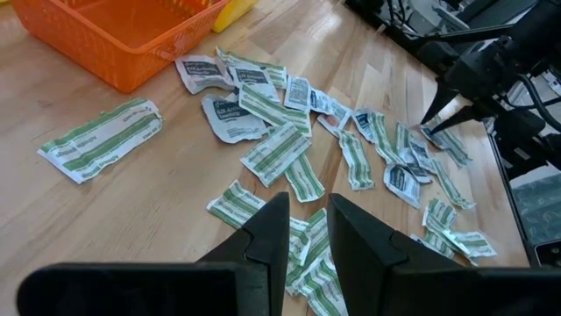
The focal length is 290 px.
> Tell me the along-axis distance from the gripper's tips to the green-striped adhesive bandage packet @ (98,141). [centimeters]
9.7
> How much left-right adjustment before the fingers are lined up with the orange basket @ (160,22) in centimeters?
14.1 left
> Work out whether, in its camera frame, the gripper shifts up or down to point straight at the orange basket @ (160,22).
up
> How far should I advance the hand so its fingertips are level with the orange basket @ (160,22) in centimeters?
23.6
